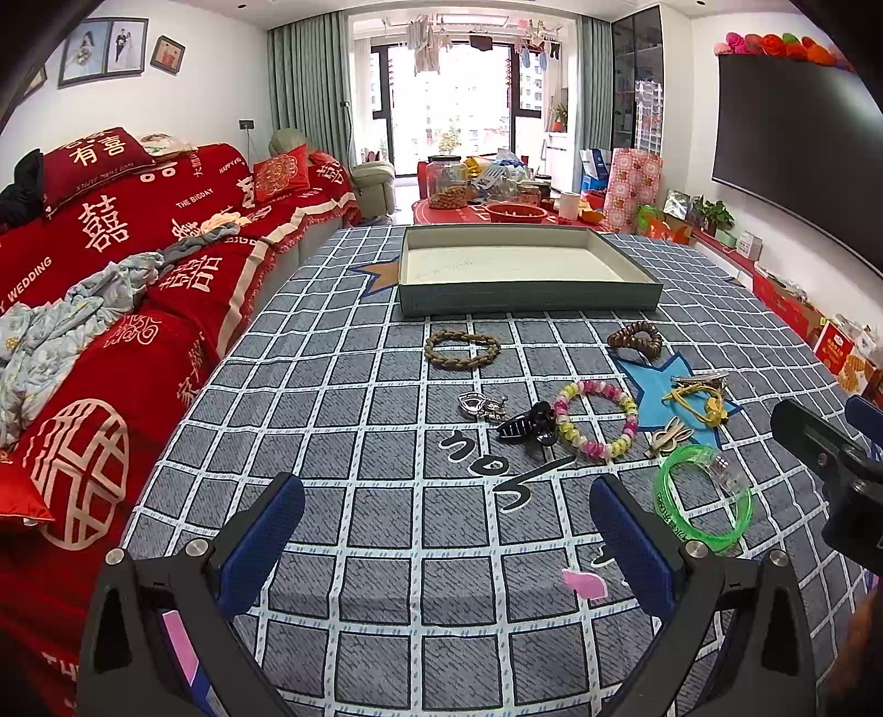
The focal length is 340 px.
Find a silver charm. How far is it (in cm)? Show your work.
Location: (476, 404)
Opposite edges: (459, 402), (505, 410)
Apparent span = sqrt((505 - 459)^2 + (410 - 402)^2) = 47 px
Real span: about 3.1 cm
Depth = focal length * real span / apparent span = 340 * 3.1 / 47 = 22.4 cm
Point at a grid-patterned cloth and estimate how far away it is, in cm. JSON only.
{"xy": [406, 596], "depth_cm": 13.7}
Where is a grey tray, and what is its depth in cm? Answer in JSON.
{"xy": [452, 267], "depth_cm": 41.1}
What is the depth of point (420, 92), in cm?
336.9
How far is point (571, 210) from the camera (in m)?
1.07
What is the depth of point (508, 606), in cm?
13.1
